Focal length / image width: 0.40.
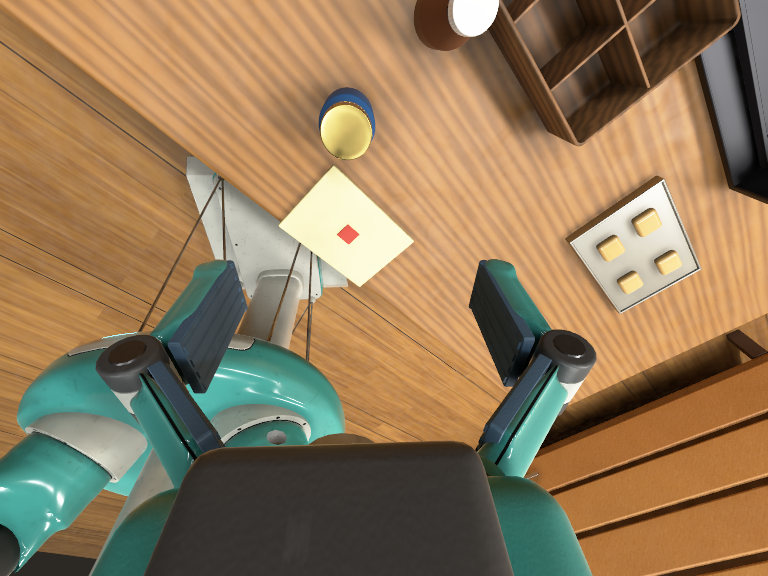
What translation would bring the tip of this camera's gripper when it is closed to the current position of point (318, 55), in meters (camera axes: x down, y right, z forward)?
(-0.249, -0.061, 0.214)

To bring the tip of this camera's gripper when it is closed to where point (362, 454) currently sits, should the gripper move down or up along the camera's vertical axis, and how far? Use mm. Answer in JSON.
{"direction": "down", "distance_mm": 20}

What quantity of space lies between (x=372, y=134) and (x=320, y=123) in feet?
0.194

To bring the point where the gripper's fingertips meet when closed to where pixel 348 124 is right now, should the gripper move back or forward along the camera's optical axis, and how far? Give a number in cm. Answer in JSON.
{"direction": "forward", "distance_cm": 17.6}

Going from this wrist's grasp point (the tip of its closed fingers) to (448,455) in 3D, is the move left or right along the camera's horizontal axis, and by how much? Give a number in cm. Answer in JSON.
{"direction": "right", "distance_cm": 1.7}

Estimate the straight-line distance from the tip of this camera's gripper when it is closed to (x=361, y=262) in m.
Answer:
0.373

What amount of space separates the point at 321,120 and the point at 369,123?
0.047 m

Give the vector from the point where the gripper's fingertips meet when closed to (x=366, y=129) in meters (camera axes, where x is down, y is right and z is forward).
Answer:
(-0.152, -0.007, 0.179)

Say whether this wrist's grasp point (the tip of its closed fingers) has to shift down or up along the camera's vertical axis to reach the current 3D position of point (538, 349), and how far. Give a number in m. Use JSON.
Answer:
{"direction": "down", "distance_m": 0.020}

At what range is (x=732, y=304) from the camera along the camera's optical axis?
2.063 ft

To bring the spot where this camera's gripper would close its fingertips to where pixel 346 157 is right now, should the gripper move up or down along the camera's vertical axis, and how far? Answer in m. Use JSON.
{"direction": "up", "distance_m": 0.131}

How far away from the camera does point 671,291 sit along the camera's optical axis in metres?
0.597

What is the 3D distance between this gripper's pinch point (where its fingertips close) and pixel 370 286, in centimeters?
41.0

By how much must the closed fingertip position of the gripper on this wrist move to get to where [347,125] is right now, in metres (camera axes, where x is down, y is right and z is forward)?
(-0.154, -0.025, 0.176)

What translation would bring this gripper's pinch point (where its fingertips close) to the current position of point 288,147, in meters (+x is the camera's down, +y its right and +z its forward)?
(-0.173, -0.109, 0.269)

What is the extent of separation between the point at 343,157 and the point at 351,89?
88mm

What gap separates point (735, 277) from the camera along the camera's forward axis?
0.586m

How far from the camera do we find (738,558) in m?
1.499

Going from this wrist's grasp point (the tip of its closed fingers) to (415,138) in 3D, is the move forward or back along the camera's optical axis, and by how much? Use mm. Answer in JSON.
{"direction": "forward", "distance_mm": 272}

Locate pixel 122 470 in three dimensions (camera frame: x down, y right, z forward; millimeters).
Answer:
(292, -418, 519)
